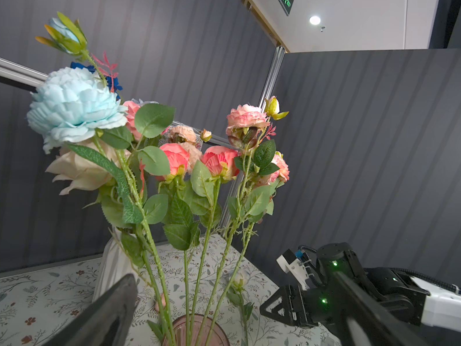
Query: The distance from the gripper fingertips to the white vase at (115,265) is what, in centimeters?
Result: approx 41.0 centimeters
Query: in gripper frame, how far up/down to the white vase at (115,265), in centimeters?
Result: down 25.2 centimeters
